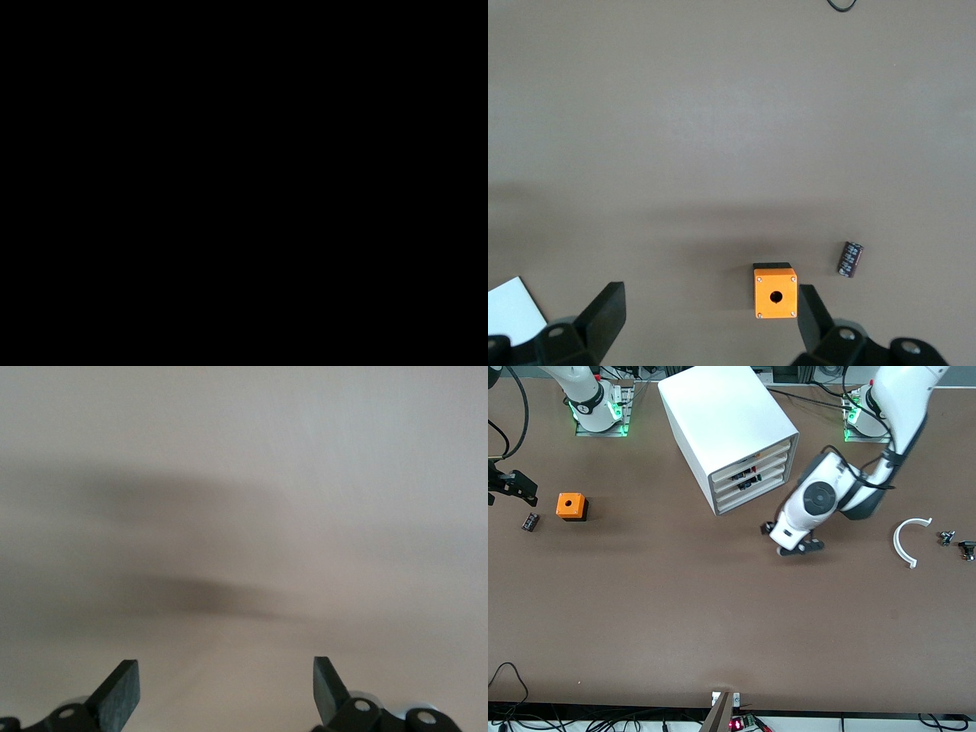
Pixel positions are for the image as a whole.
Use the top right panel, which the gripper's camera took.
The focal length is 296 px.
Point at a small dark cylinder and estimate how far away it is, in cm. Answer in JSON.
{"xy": [852, 260], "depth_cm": 54.5}
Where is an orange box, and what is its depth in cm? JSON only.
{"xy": [775, 291], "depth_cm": 52.8}
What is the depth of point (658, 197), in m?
0.555
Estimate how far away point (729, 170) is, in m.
0.552
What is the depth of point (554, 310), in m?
0.575
